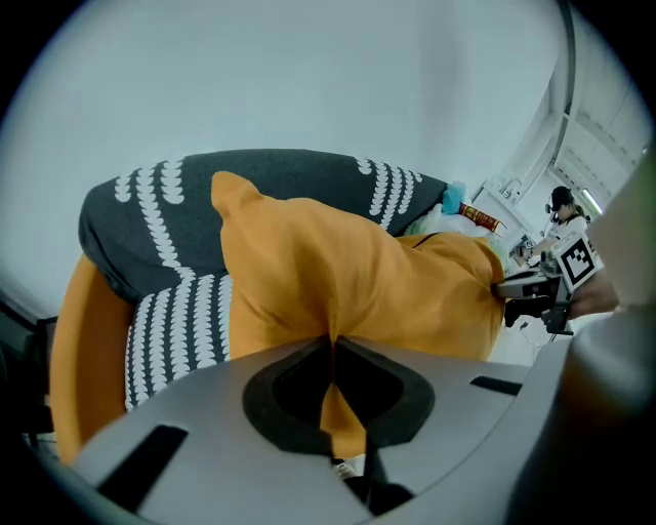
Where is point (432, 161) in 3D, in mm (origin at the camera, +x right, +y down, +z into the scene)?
(417, -408, 493)

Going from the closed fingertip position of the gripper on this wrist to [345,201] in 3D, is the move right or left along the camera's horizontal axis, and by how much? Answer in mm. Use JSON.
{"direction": "right", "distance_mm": 40}

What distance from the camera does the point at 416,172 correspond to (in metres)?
0.50

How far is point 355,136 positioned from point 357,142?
16 millimetres

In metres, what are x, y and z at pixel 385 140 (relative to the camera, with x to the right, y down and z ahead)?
(0.171, -0.363, 0.378)

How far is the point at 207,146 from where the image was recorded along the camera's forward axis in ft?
0.74

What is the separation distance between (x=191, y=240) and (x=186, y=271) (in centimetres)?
9.5

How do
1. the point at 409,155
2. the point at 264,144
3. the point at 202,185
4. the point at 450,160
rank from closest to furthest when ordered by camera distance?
the point at 202,185, the point at 264,144, the point at 409,155, the point at 450,160

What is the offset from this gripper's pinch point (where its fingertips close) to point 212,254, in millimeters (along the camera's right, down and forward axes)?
(-302, -73, 230)

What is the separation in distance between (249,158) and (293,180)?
10.8cm

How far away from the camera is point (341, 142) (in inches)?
13.60

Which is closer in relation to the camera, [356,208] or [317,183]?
[317,183]

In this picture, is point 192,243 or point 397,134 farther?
point 397,134

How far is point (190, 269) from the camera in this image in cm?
33.0

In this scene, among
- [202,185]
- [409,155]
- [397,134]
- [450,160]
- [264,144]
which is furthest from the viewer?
[450,160]

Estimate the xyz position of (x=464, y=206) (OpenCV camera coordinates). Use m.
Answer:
(0.601, -0.247, 0.534)

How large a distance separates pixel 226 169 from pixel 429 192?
0.70m

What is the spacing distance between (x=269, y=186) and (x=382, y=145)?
13.98 inches

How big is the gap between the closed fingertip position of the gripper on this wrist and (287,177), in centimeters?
33.7

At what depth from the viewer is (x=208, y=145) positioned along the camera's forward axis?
22.5cm

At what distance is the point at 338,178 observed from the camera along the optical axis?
0.37 meters

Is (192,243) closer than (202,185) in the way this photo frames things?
No

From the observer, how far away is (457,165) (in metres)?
0.55

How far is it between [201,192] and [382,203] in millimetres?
494

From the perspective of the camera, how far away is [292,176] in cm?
32.2

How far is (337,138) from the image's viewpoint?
33.5cm
